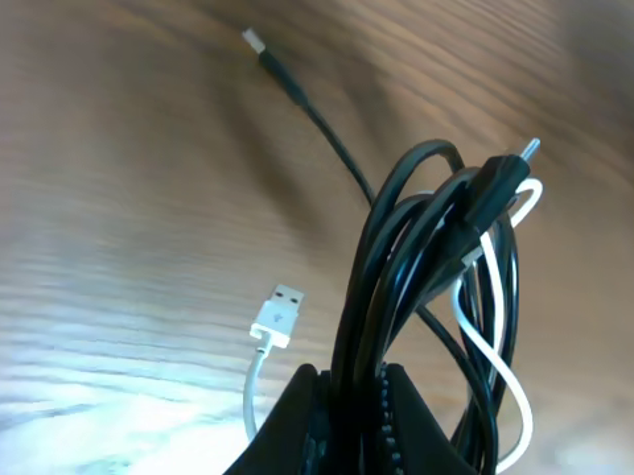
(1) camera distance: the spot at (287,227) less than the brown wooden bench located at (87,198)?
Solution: no
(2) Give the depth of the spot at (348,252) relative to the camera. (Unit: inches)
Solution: 10.2in
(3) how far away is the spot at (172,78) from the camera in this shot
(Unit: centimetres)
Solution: 22.2cm
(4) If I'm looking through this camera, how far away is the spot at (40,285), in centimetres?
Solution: 20.8cm
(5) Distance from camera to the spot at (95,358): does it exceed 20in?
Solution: no
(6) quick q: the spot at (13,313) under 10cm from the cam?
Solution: no
